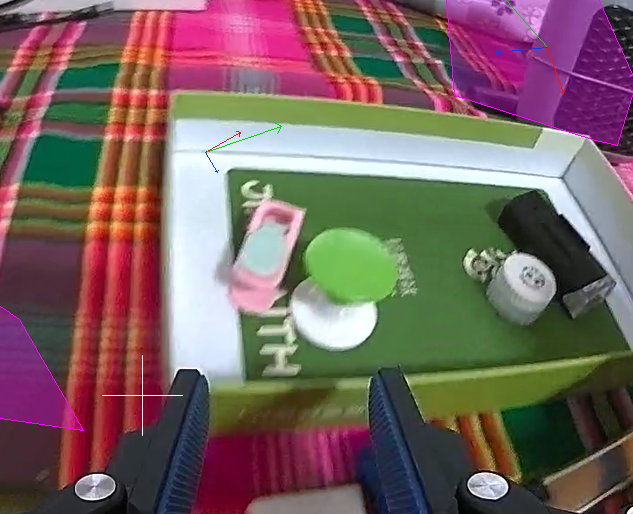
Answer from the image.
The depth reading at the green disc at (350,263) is 19 centimetres.
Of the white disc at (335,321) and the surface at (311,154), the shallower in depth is the white disc at (335,321).
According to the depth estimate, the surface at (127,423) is 16 centimetres from the camera.
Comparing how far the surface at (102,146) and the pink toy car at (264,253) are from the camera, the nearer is the pink toy car at (264,253).
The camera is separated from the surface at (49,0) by 33 centimetres.
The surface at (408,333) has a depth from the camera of 21 centimetres.
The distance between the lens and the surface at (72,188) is 22 centimetres.
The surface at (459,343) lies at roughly 21 centimetres from the camera.
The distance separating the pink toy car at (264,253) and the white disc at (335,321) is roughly 4 centimetres.
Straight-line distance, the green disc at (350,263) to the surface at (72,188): 13 centimetres.
